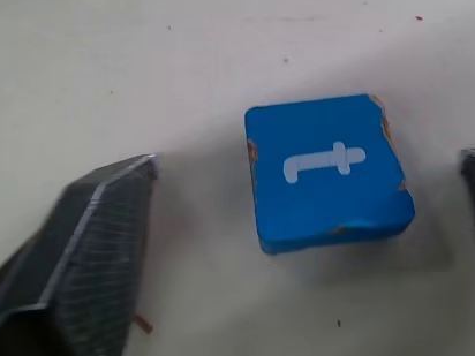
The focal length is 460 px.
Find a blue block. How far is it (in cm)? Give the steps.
Pixel: (326, 171)
Endpoints: (253, 182), (399, 161)
Apparent size = sqrt((399 - 253)^2 + (182 - 161)^2) = 148 px
Actual size: about 3.0 cm
Depth = focal length * actual size / apparent size = 460 * 3.0 / 148 = 9.3 cm
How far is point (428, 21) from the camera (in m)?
0.126
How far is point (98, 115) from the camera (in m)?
0.110
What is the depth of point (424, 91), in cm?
11.5
